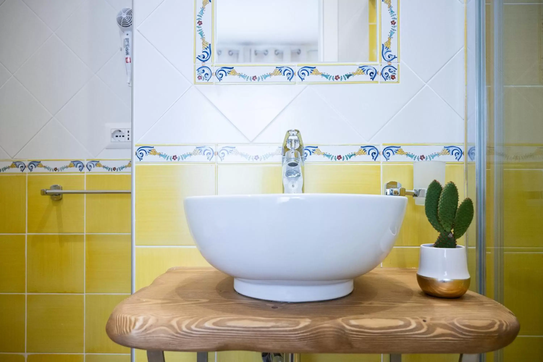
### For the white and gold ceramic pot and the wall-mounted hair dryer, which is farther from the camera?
wall-mounted hair dryer

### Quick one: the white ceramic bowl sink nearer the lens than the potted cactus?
Yes.

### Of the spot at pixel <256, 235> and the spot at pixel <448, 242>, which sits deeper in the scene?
spot at pixel <448, 242>

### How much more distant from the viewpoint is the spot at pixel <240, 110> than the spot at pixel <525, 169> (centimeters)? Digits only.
27.1

